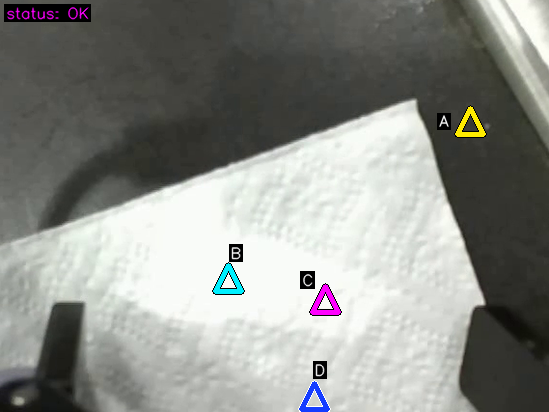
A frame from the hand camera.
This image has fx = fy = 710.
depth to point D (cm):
17.1
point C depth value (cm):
17.2
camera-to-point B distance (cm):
16.9
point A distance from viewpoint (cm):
17.6
